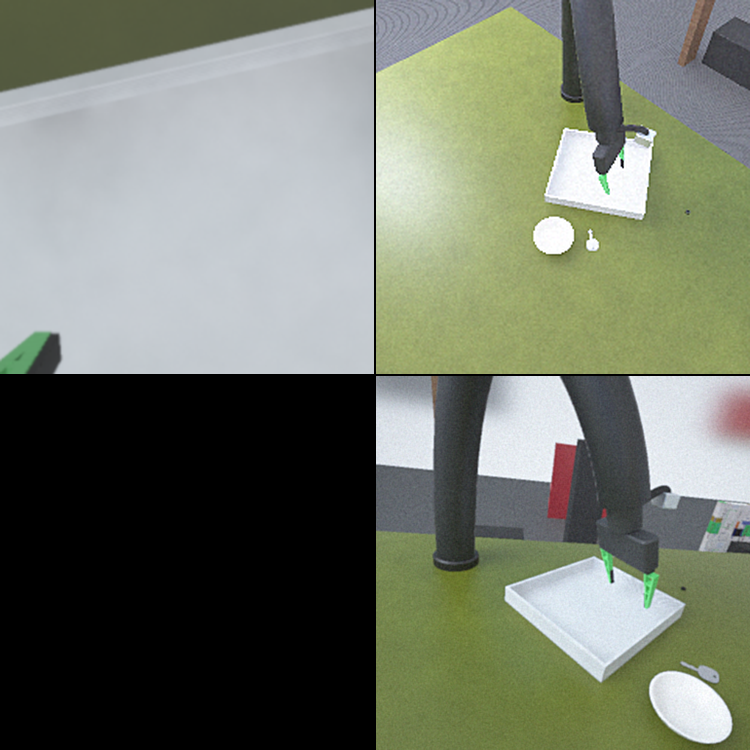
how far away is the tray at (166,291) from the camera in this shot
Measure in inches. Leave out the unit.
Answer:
7.2
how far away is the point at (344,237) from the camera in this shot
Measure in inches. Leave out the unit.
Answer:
7.2
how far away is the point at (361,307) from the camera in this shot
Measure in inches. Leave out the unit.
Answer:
7.2
